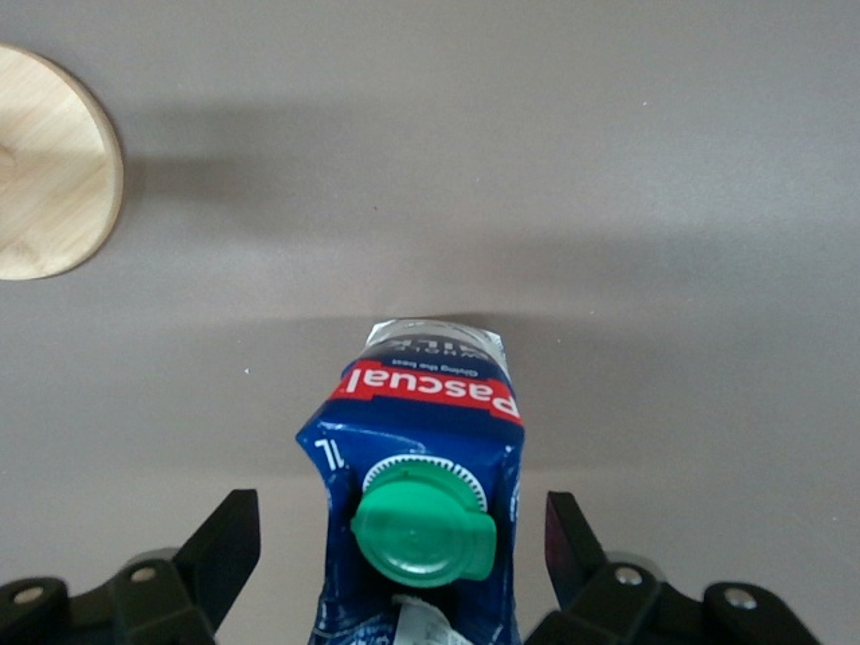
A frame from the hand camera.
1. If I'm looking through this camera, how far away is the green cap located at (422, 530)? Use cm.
Maybe 12.4 cm.
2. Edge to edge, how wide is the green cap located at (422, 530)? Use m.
Probably around 0.035 m.
